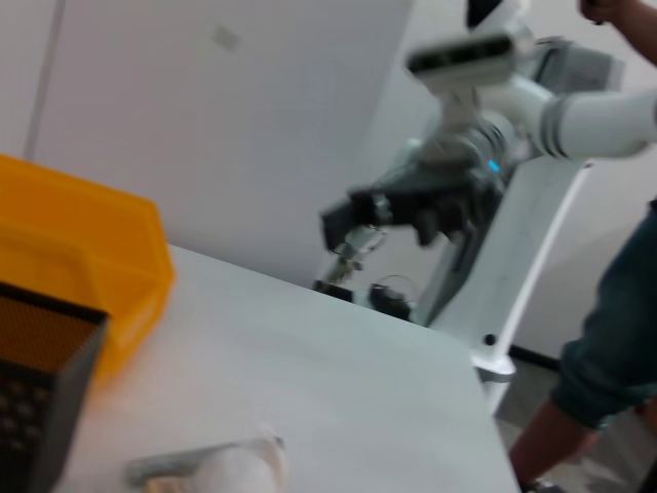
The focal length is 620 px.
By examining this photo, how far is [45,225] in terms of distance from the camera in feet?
1.701

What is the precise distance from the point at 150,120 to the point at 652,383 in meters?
1.195

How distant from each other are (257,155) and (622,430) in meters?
2.086

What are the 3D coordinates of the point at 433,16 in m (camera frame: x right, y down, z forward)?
(0.412, -0.855, 2.317)

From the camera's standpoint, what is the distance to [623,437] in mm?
2271

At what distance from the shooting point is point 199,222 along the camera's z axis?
0.815m

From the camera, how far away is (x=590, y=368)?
1.405 metres

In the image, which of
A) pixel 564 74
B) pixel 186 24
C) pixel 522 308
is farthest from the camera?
pixel 522 308

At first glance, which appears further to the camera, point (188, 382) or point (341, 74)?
point (341, 74)

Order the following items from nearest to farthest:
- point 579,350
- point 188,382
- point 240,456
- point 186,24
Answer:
point 240,456
point 188,382
point 186,24
point 579,350

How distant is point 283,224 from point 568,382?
3.204ft

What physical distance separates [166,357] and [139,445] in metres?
0.120

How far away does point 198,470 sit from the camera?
1.238ft

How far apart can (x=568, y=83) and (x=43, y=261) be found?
1.757 meters

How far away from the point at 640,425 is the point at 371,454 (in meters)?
2.317

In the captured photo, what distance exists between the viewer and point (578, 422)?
1503 millimetres

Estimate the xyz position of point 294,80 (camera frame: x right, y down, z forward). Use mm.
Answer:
(-33, -205, 761)

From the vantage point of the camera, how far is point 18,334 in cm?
34.4

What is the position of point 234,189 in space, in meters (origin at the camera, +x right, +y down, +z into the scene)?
(-0.111, -0.077, 0.802)

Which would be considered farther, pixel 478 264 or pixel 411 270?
pixel 411 270

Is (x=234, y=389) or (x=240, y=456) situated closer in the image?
(x=240, y=456)

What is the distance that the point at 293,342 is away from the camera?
63.4cm

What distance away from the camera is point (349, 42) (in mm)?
748
